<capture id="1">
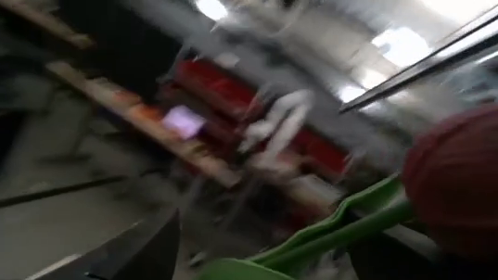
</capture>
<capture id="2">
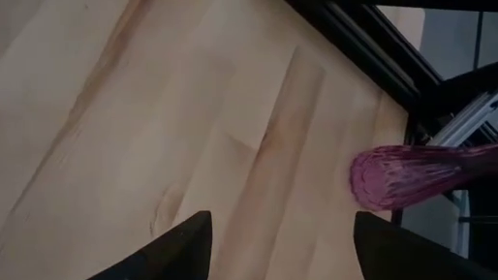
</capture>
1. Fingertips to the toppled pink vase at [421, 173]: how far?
Approximately 23.0 cm
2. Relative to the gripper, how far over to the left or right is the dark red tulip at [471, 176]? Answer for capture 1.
Right by 3.6 cm
